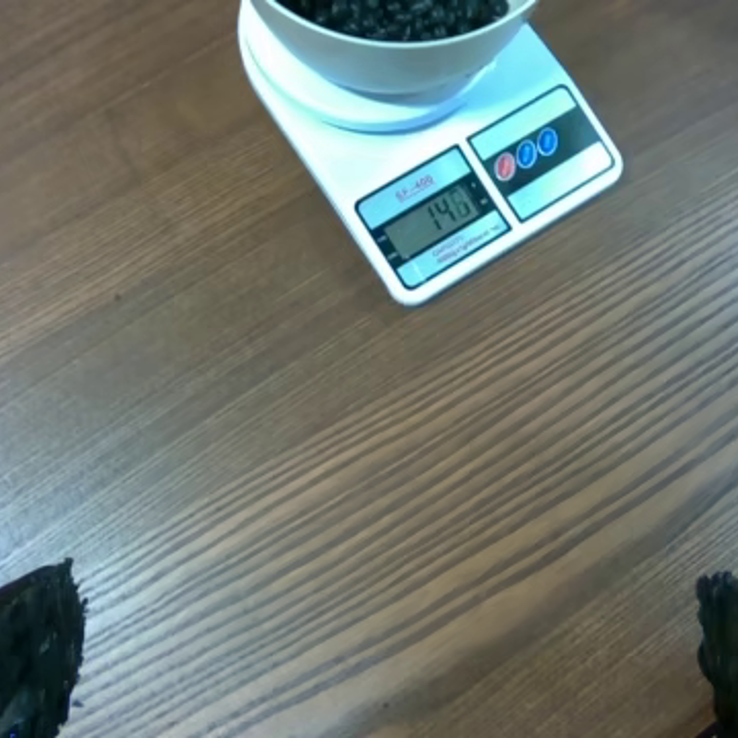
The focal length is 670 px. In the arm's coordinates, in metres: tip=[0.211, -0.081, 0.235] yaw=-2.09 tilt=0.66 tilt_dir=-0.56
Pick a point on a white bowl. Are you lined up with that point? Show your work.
White bowl: at (388, 68)
Spot straight below the gripper: (387, 535)
Offset right in the image ≈ -0.003 m
Offset up in the image ≈ 0.203 m
Image right, in the arm's axes = (cos(yaw), sin(yaw)) = (cos(-2.09), sin(-2.09)) = (-0.496, -0.868)
Image up, in the arm's axes = (-sin(yaw), cos(yaw)) = (0.868, -0.496)
Move = offset right · image right + offset up · image up = -0.003 · (-0.496, -0.868) + 0.203 · (0.868, -0.496) = (0.178, -0.098) m
Target = tip + move = (0.211, -0.081) + (0.178, -0.098) = (0.389, -0.179) m
Length of the move = √(0.178² + (-0.098)²) = 0.203 m
Lined up (within 0.02 m)? 0.203 ≥ 0.02, so no
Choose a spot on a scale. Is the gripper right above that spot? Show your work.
Scale: at (452, 167)
Spot straight below the gripper: (387, 535)
Offset right in the image ≈ 0.031 m
Offset up in the image ≈ 0.191 m
Image right, in the arm's axes = (cos(yaw), sin(yaw)) = (cos(-2.09), sin(-2.09)) = (-0.496, -0.868)
Image up, in the arm's axes = (-sin(yaw), cos(yaw)) = (0.868, -0.496)
Move = offset right · image right + offset up · image up = 0.031 · (-0.496, -0.868) + 0.191 · (0.868, -0.496) = (0.150, -0.122) m
Target = tip + move = (0.211, -0.081) + (0.150, -0.122) = (0.361, -0.203) m
Length of the move = √(0.150² + (-0.122)²) = 0.193 m
Lined up (within 0.02 m)? 0.193 ≥ 0.02, so no
